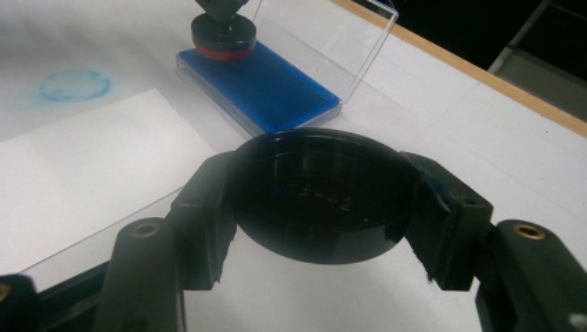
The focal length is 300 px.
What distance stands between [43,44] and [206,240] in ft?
1.041

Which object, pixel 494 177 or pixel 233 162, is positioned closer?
pixel 233 162

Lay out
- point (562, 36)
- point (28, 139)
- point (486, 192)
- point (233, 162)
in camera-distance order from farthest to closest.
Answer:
1. point (562, 36)
2. point (486, 192)
3. point (28, 139)
4. point (233, 162)

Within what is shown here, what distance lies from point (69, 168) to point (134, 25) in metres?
0.204

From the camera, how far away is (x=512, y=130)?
322 millimetres

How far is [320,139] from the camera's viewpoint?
0.377ft

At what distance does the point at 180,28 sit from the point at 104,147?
7.56 inches

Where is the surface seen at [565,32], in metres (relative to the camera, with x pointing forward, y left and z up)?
(1.242, -1.129, 0.553)

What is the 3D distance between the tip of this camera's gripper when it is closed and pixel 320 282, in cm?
8.6

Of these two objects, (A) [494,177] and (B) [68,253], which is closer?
(B) [68,253]

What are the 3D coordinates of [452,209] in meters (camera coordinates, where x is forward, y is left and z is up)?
(0.072, -0.038, -0.011)

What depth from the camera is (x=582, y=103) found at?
131.9 centimetres

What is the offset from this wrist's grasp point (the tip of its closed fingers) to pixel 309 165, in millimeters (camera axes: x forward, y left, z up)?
(5, 2, 7)

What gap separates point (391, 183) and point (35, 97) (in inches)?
10.62

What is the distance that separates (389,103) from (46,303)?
0.310m

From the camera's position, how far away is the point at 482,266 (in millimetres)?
68

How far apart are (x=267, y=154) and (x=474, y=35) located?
1.732 metres

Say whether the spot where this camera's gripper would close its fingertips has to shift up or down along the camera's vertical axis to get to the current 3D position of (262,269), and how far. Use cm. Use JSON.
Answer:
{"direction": "down", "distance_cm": 5.3}

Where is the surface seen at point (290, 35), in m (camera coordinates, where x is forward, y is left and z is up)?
(0.319, 0.003, 0.139)

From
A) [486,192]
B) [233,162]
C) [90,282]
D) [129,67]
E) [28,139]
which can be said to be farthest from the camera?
[129,67]

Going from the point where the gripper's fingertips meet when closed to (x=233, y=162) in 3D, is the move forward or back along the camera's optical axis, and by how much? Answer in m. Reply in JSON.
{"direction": "back", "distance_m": 0.018}

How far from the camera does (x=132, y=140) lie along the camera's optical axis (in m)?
0.217

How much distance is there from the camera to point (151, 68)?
27.8cm

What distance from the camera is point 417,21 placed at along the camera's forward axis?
1.629m

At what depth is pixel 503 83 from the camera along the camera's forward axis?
437mm

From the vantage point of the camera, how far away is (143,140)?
219 mm

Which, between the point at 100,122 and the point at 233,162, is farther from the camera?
the point at 100,122
